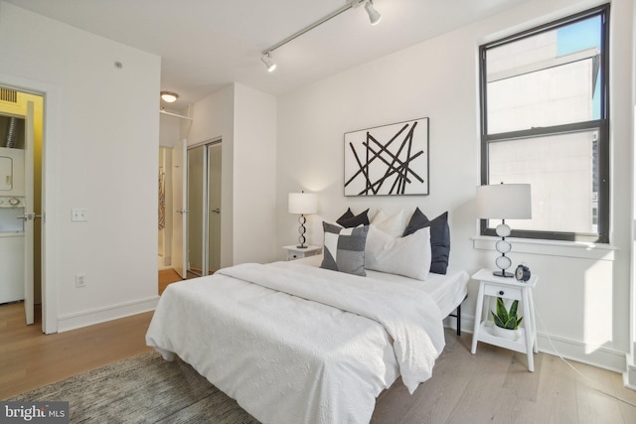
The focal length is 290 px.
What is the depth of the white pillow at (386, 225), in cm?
283.0
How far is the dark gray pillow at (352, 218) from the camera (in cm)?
316.8
